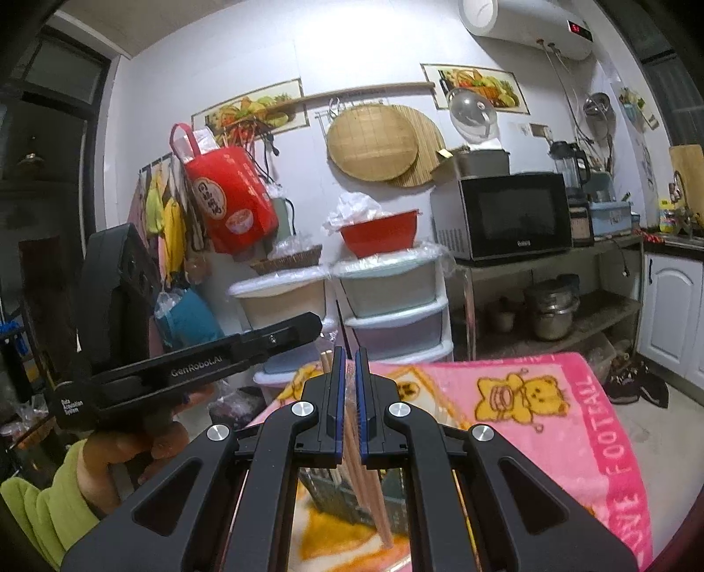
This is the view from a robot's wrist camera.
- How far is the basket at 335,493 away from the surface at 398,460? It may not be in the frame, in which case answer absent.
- Roughly 11.8 in.
